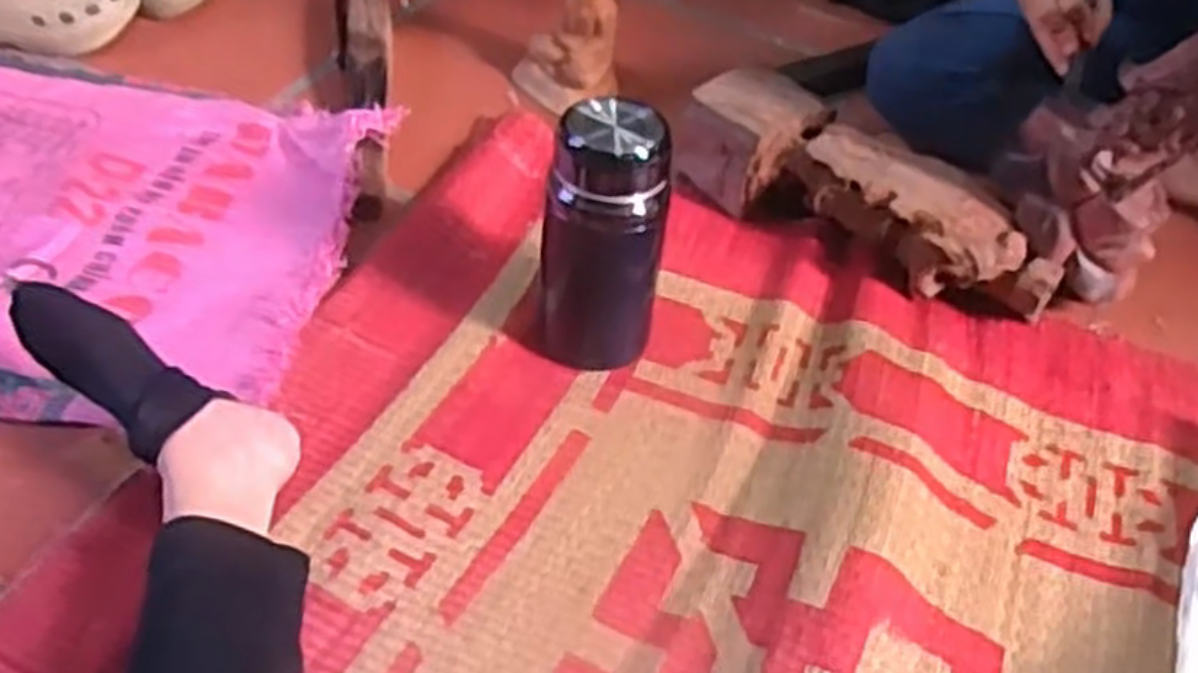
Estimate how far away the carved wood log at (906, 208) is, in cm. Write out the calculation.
Opposite edges: (813, 134), (1039, 316)
Actual span ~ 27.5 cm
Span in the image = sqrt((1039 - 813)**2 + (316 - 134)**2) = 290 px
Focal length ~ 1110 px
Depth = focal length * actual span / span in the image = 1110 * 27.5 / 290 = 105.3 cm
